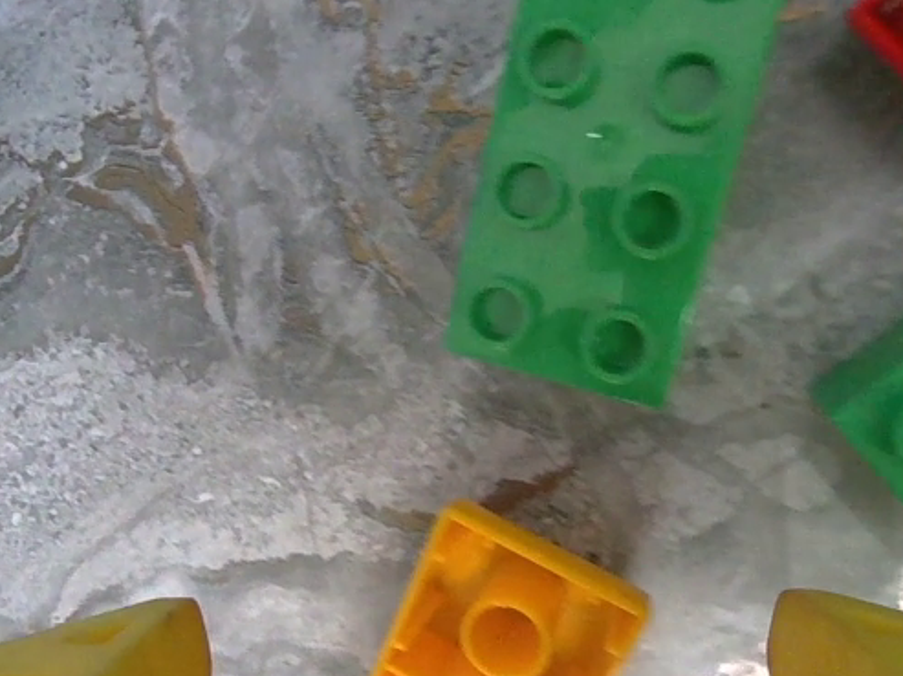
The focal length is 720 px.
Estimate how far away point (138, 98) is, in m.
0.13
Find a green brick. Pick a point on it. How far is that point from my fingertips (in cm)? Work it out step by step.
Where the fingertips would meet: pixel (490, 630), depth ≈ 9.3 cm
Green brick: pixel (645, 28), depth ≈ 8.6 cm
Ahead = object depth − fingertip depth = 8.6 − 9.3 = -0.7 cm
Right of the fingertips ≈ 1.9 cm
Down from the fingertips ≈ -7.6 cm
Total distance = √(ahead² + right² + down²) = √((-0.7)² + 1.9² + (-7.6)²) = 7.9 cm
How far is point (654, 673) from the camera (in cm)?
11.9
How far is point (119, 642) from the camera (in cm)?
7.7
